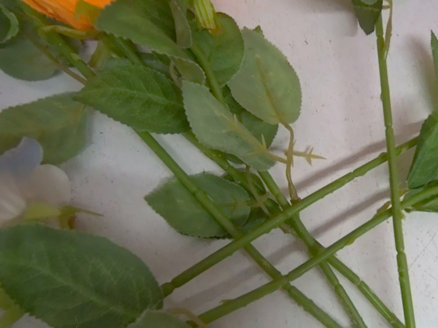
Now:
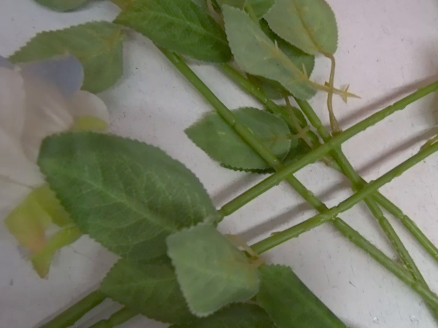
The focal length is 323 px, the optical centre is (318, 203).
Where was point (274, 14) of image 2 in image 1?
[237, 80]
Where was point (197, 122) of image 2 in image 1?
[157, 189]
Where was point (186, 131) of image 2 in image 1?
[146, 197]
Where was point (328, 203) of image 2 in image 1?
[283, 267]
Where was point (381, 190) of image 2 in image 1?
[339, 253]
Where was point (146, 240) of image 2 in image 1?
[92, 320]
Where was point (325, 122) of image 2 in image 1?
[284, 189]
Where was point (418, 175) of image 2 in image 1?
[380, 236]
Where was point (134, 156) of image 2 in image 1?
[76, 249]
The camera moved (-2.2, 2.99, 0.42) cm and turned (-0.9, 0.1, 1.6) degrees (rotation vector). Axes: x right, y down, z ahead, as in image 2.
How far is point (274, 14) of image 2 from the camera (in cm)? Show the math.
Match in image 1: (237, 80)
Lens distortion: small, but non-square pixels can throw off triangulation
Depth by eye ≈ 16.9 cm
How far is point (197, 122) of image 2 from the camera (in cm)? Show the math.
Match in image 1: (157, 189)
Lens distortion: small, but non-square pixels can throw off triangulation
Depth by eye ≈ 16.1 cm
